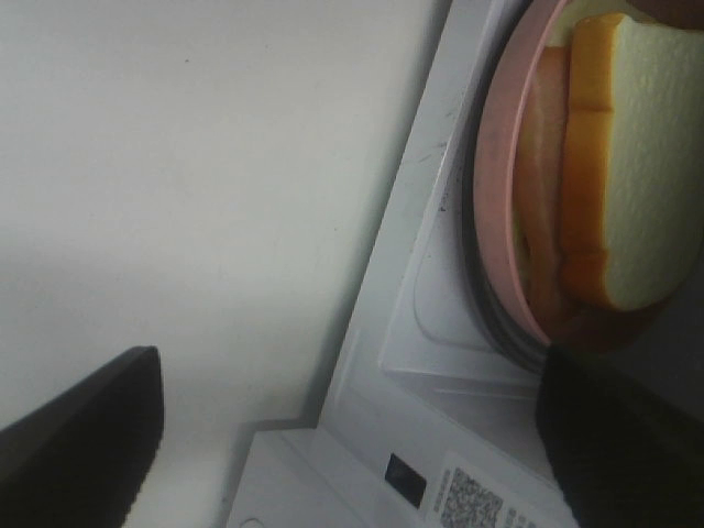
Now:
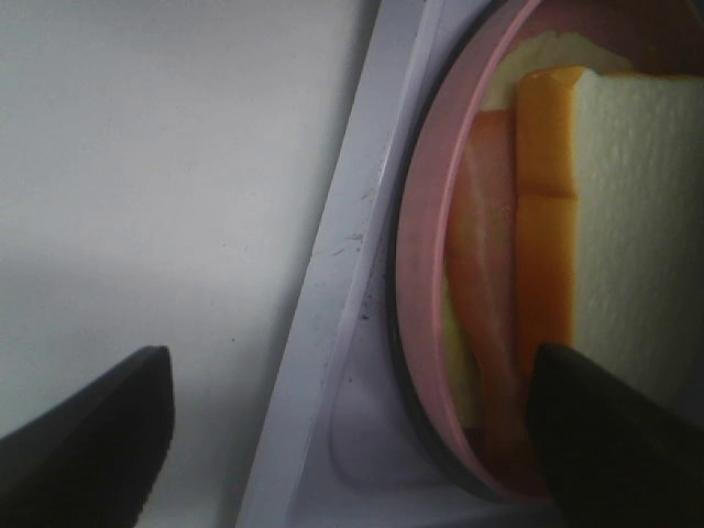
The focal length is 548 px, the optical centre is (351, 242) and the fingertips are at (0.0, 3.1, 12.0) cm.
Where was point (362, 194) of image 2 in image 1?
[447, 112]
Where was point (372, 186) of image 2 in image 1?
[455, 106]
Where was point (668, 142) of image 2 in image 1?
[682, 79]
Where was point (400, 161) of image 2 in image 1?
[478, 87]
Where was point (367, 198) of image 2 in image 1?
[451, 115]
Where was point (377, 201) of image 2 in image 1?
[459, 118]
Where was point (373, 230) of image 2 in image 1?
[454, 140]
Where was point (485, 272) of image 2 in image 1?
[540, 171]
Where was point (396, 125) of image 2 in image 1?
[477, 59]
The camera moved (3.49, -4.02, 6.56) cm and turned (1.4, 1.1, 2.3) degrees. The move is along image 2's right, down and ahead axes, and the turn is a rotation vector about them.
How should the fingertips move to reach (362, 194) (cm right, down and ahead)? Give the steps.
Match in image 1: (447, 112)
Lens distortion: small
With the camera's turn undone = (447, 112) rotated by (-1.4, -1.1, -2.3) degrees = (431, 123)
Disparity in y = 123 - 194 = -71 px
Pixels from centre = 123 - 242 = -119 px
Depth = (focal length * move down - pixels from centre * move ahead) / disparity = (548 * (-4.02) - (-119) * 6.56) / (-71) = (-2202.96 - (-780.64)) / (-71) = -1422.32 / (-71) = 20.0 cm
Right of the camera = (x - centre x) * depth / focal length = (362 - 351) * 20.0 / 548 = 0.4 cm
Down from the camera = (y - centre y) * depth / focal length = (194 - 242) * 20.0 / 548 = -1.8 cm
From the fingertips = (right, down, depth) - fingertips = (0.4, -1.8, 20.0) - (0.0, 3.1, 12.0) = (0.4, -4.9, 8.0) cm
Between the fingers? no
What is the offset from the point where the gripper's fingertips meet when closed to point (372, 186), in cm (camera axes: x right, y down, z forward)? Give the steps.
Match in image 1: (455, 106)
Lens distortion: small
With the camera's turn undone = (455, 106) rotated by (-1.4, -1.1, -2.3) degrees = (438, 117)
Disparity in y = 117 - 186 = -69 px
Pixels from centre = 117 - 242 = -125 px
Depth = (focal length * move down - pixels from centre * move ahead) / disparity = (548 * (-4.02) - (-125) * 6.56) / (-69) = (-2202.96 - (-820)) / (-69) = -1382.96 / (-69) = 20.0 cm
Right of the camera = (x - centre x) * depth / focal length = (372 - 351) * 20.0 / 548 = 0.8 cm
Down from the camera = (y - centre y) * depth / focal length = (186 - 242) * 20.0 / 548 = -2.0 cm
From the fingertips = (right, down, depth) - fingertips = (0.8, -2.0, 20.0) - (0.0, 3.1, 12.0) = (0.8, -5.1, 8.0) cm
Between the fingers? no
